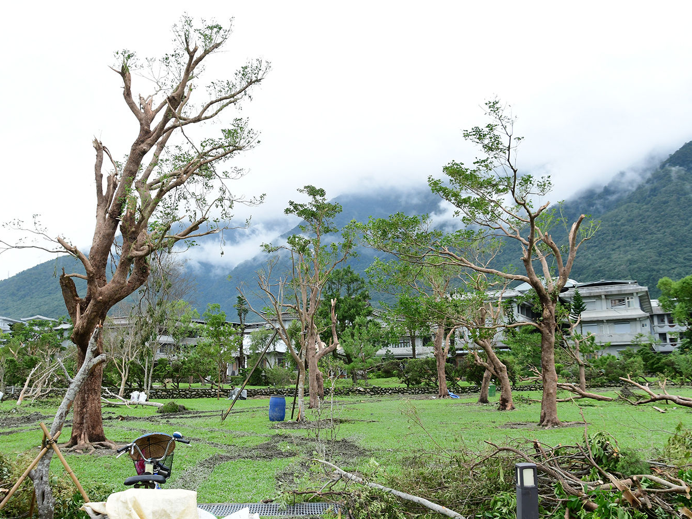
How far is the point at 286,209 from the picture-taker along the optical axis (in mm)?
19088

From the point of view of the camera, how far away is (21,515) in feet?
14.2

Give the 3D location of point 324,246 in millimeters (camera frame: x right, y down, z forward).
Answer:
(-844, -498, 18895)

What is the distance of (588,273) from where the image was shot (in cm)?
5687

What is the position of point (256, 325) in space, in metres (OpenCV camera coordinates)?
(-9.44, 6.95, 50.22)

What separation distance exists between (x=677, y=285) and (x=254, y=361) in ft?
98.0

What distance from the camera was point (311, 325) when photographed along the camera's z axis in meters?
17.1

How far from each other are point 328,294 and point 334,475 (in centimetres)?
3284

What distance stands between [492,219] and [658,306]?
130 feet

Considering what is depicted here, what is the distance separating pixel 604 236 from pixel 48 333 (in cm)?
6195

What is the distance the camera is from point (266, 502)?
569 centimetres

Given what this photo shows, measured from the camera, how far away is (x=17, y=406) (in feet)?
63.3

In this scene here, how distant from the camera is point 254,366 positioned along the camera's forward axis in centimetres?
1382

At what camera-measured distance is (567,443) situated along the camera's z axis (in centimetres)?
881

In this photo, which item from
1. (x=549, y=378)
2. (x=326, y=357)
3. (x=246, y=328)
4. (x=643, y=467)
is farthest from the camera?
(x=246, y=328)

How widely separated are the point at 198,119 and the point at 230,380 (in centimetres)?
2800

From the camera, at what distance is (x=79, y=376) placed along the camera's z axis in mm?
4330

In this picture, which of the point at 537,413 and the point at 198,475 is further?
the point at 537,413

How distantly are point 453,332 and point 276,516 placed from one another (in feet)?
65.7

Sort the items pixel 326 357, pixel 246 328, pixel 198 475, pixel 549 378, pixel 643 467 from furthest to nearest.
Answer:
pixel 246 328 → pixel 326 357 → pixel 549 378 → pixel 198 475 → pixel 643 467

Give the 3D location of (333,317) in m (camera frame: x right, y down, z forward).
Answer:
(-0.52, 2.32, 19.06)

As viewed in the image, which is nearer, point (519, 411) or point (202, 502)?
point (202, 502)

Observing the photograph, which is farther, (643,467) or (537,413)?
(537,413)
